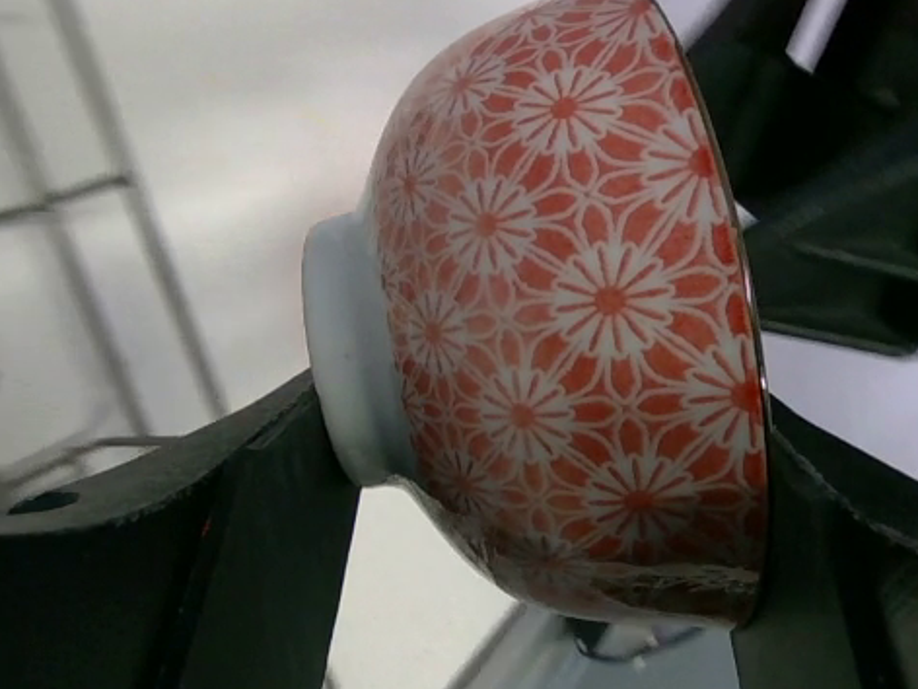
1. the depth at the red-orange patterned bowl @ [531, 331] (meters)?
Roughly 0.091 meters from the viewpoint.
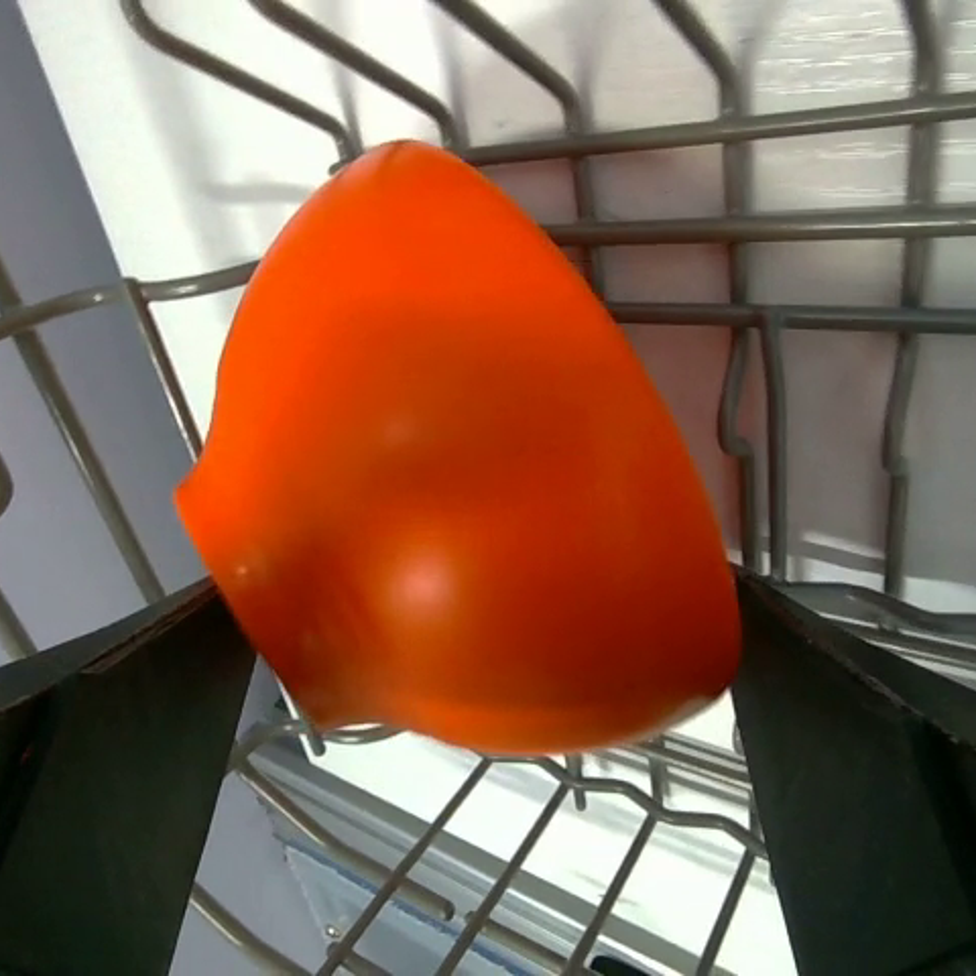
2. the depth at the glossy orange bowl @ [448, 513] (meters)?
Roughly 0.099 meters from the viewpoint.
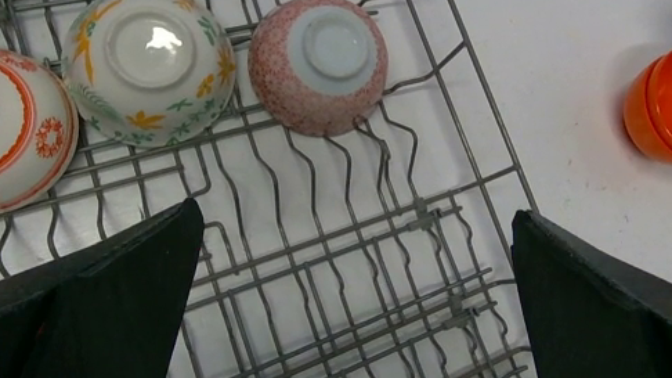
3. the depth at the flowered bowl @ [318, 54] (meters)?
Roughly 0.395 meters from the viewpoint.
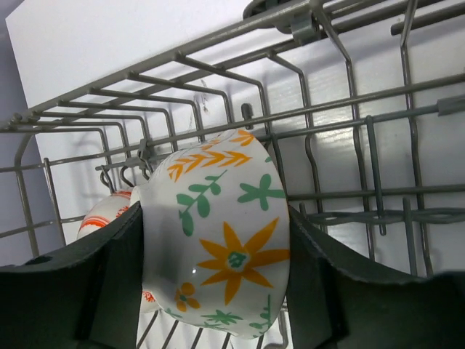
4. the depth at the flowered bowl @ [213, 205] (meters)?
Roughly 0.111 meters from the viewpoint.
